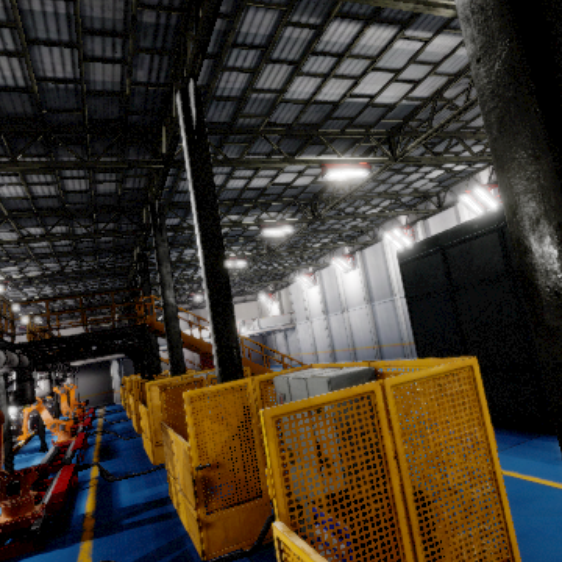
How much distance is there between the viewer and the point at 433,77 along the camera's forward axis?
43.9 ft

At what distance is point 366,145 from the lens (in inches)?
712

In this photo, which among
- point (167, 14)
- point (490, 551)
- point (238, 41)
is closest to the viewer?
point (490, 551)

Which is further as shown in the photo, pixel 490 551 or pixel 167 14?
pixel 167 14

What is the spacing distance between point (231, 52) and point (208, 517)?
9238mm

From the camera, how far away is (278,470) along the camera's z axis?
3610mm

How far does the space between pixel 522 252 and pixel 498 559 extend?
3.38 meters

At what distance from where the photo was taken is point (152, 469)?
549 inches

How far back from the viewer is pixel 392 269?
1245 inches

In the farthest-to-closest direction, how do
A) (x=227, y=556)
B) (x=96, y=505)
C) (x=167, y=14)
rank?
(x=96, y=505) > (x=167, y=14) > (x=227, y=556)

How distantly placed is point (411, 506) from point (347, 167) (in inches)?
523

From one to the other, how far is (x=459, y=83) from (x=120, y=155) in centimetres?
1051

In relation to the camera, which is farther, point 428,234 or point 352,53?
point 428,234

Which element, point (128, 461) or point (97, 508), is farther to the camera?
point (128, 461)

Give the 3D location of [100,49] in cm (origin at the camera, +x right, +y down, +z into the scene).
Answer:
(-360, -478, 1060)

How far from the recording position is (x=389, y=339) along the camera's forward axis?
33.4m

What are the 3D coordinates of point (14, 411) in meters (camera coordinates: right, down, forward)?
(-11.63, 5.72, 24.66)

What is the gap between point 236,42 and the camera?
10836 mm

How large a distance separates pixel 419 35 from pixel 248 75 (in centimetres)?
423

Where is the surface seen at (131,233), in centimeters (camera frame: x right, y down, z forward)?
(-588, -202, 2134)

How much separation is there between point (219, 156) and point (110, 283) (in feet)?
81.5

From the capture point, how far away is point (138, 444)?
19.4m

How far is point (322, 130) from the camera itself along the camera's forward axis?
1607 centimetres
